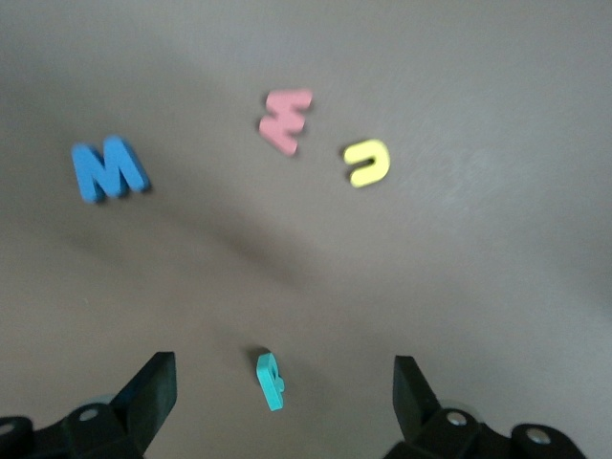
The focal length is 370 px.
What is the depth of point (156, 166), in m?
0.22
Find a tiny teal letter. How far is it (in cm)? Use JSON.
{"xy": [270, 379], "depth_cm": 23.9}
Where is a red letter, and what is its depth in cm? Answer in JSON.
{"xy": [286, 119], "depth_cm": 20.7}
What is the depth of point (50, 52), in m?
0.20
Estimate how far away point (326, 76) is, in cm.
20.8
